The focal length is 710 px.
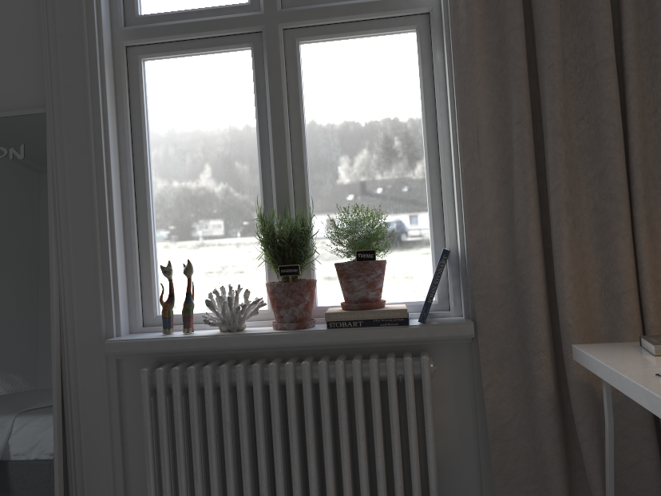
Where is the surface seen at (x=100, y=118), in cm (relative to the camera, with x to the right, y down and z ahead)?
(-71, -40, 216)

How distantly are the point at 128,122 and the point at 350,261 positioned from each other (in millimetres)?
854

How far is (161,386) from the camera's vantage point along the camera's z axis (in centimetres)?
203

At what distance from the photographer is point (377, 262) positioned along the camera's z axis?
2.04 m

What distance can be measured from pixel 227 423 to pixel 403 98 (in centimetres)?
111

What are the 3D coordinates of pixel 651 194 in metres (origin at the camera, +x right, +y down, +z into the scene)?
(0.84, -0.14, 1.90)

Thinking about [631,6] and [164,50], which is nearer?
[631,6]

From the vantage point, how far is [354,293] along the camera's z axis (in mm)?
2052

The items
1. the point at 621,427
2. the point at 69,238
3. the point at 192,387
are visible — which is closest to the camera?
the point at 621,427

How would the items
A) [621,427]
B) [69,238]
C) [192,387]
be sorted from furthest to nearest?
[69,238] > [192,387] > [621,427]

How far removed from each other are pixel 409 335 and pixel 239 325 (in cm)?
51

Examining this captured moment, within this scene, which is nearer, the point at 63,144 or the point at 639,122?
the point at 639,122

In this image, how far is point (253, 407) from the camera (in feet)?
6.97

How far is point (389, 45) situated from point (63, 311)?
1.31m

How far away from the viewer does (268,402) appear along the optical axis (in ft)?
6.86

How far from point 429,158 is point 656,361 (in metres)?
0.94

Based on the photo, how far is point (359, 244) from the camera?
2092 millimetres

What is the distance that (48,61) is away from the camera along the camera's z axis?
217cm

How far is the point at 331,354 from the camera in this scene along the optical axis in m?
2.11

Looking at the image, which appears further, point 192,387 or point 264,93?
point 264,93

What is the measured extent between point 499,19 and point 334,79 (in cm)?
53

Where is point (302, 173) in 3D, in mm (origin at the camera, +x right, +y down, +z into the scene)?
(-87, -233, 2215)

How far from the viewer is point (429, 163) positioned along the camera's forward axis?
85.6 inches
